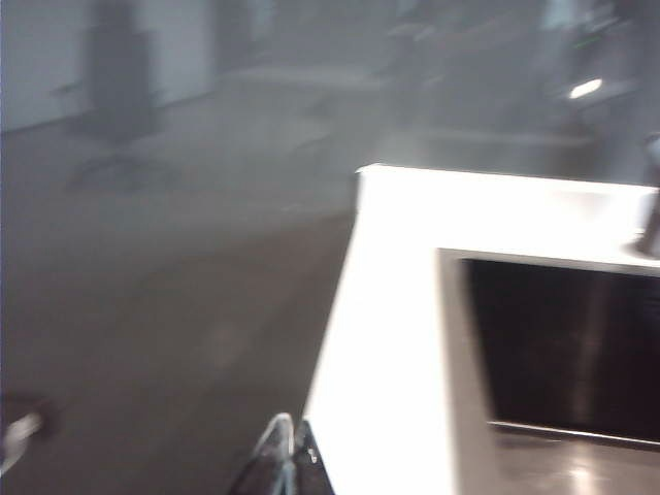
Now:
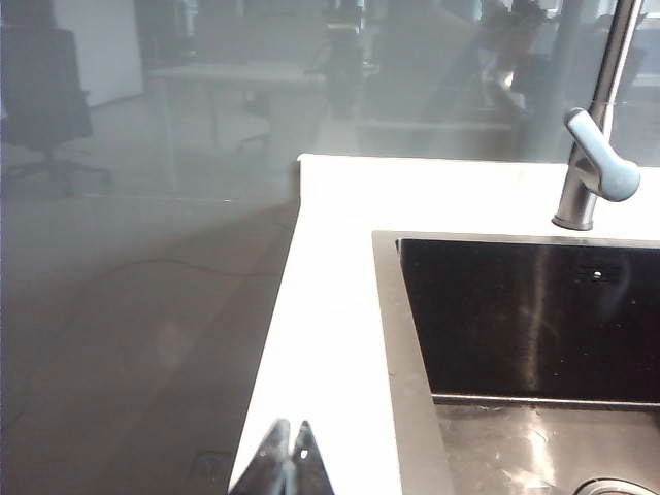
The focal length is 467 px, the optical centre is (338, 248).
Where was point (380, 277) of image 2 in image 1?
[438, 299]
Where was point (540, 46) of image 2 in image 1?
[628, 58]
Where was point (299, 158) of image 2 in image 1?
[361, 169]
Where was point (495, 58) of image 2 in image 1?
[576, 69]
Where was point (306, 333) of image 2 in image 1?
[361, 354]
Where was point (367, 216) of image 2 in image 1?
[426, 228]
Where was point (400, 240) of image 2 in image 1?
[464, 260]
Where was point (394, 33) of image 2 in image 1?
[468, 41]
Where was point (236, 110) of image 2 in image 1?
[301, 114]
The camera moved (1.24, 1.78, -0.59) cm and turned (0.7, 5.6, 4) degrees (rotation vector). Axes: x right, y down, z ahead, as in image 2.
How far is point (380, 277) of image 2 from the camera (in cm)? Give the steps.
In image 1: (438, 299)
Lens distortion: small
With the camera's turn undone = (438, 299) rotated by (-0.7, -5.6, -4) degrees = (395, 298)
Disparity in y = 298 - 277 = 21 px
Pixels from centre = 298 - 248 = 50 px
Depth = (focal length × move down - pixels from centre × move ahead) / disparity = (467 × 1.78 - 50 × (-0.59)) / 21 = (831.26 - (-29.5)) / 21 = 860.76 / 21 = 41.0 cm
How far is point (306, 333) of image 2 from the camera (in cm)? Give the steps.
In image 1: (361, 354)
Lens distortion: small
With the camera's turn undone = (361, 354) rotated by (-0.7, -5.6, -4) degrees = (323, 360)
Disparity in y = 360 - 333 = 27 px
Pixels from centre = 360 - 248 = 112 px
Depth = (focal length × move down - pixels from centre × move ahead) / disparity = (467 × 1.78 - 112 × (-0.59)) / 27 = (831.26 - (-66.08)) / 27 = 897.34 / 27 = 33.2 cm
